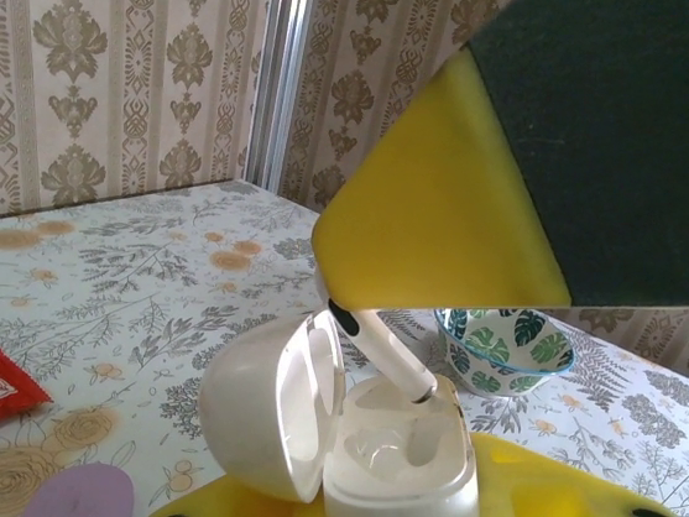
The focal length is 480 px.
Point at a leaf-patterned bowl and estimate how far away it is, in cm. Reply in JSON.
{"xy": [521, 334], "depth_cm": 44.8}
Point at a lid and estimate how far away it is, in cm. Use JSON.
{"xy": [273, 387], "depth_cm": 5.6}
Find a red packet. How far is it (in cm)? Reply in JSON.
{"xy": [20, 392], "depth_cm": 26.4}
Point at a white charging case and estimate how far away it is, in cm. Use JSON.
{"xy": [285, 427], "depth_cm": 5.6}
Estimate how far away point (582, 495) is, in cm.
6.5
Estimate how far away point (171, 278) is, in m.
0.430
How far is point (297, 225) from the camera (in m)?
0.621
